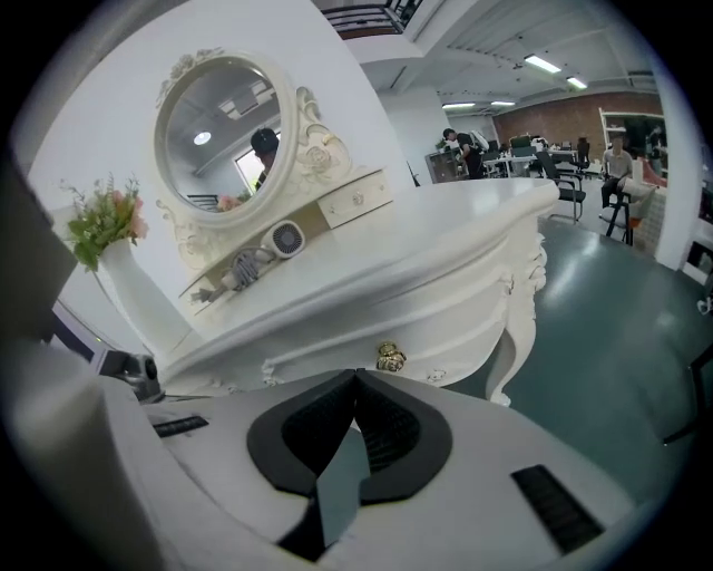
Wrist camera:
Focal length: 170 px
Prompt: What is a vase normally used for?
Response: A vase is normally used for holding and displaying flowers.

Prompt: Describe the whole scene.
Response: An ornate white dressing table with a carved oval mirror stands against a white wall, with pink flowers and greenery in a white vase to the left. A gripper with dark fingers reaches in from the bottom of the view. Behind the table, an office-like space with a green floor, desks, chairs and a few people stretches to the right.

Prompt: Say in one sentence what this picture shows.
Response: A wrist or gripper camera looks past dark gripper fingers at an ornate cream-white dressing table with an oval mirror in a large open room.

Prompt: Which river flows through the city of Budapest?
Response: The Danube

Prompt: How much farther from the viewer is the surface at 231,282 than the drawer located at 418,336?
Response: I'd say 11.1 centimetres.

